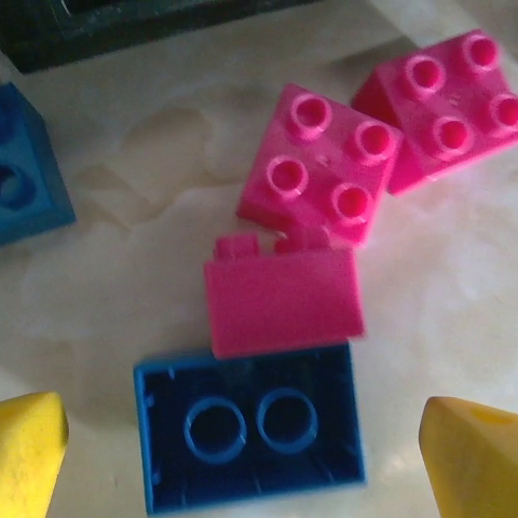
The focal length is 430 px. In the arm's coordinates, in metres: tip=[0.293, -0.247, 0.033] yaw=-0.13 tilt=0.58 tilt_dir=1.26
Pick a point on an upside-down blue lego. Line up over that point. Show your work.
Upside-down blue lego: pixel (253, 432)
Spot straight below the gripper: (243, 417)
Error right in the image ≈ 0.003 m
Error up in the image ≈ -0.004 m
Image right, in the arm's axes = (cos(yaw), sin(yaw)) = (cos(-0.13), sin(-0.13)) = (0.992, -0.130)
Image up, in the arm's axes = (-sin(yaw), cos(yaw)) = (0.130, 0.992)
Move = error right · image right + error up · image up = 0.003 · (0.992, -0.130) + (-0.004) · (0.130, 0.992) = (0.002, -0.004) m
New position = tip + move = (0.293, -0.247) + (0.002, -0.004) = (0.295, -0.251) m
Distance to move = √(0.002² + (-0.004)²) = 0.004 m
Lined up to begin with (within 0.02 m)? 0.004 < 0.02, so yes
